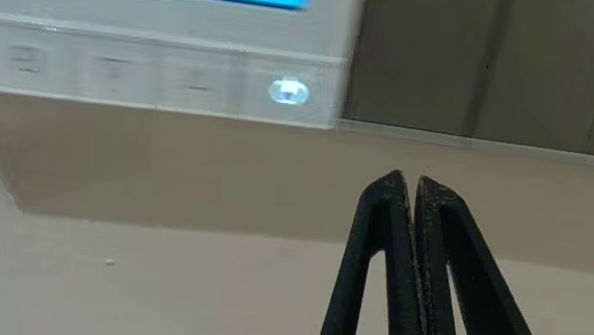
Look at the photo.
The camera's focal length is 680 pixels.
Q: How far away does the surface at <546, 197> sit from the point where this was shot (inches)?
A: 6.9 in
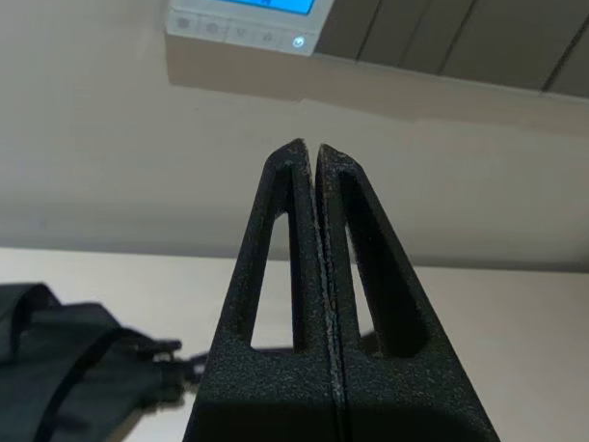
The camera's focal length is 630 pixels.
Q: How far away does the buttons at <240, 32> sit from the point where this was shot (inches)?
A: 13.1 in
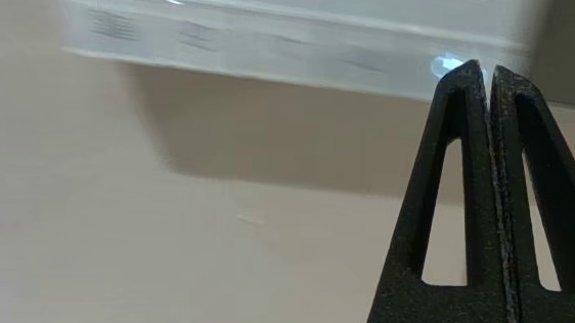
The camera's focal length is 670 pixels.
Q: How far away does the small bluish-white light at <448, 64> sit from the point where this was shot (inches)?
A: 4.8 in
